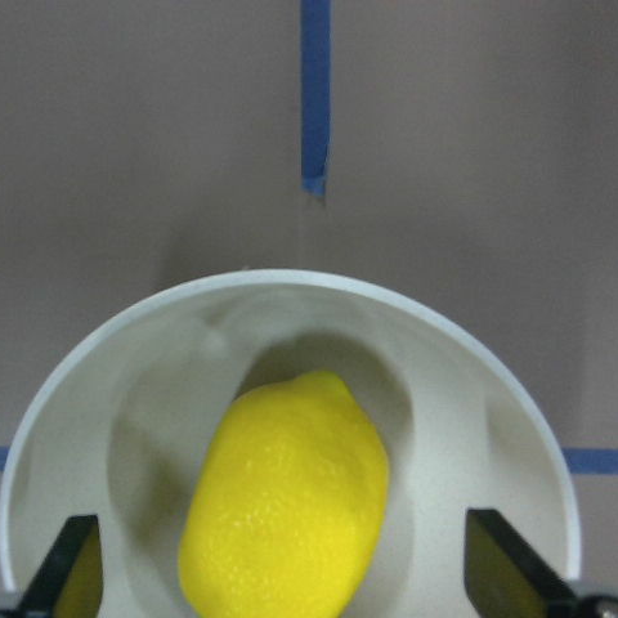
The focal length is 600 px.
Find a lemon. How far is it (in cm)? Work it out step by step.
Position in the image: (285, 520)
Endpoints: (201, 476), (379, 526)
Apparent size = sqrt((379 - 201)^2 + (526 - 476)^2) = 185 px
Real size: about 5.4 cm
Distance from the camera = focal length * real size / apparent size = 600 * 5.4 / 185 = 17.5 cm
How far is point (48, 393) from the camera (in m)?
0.154
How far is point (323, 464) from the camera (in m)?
0.169
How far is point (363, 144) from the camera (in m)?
0.205
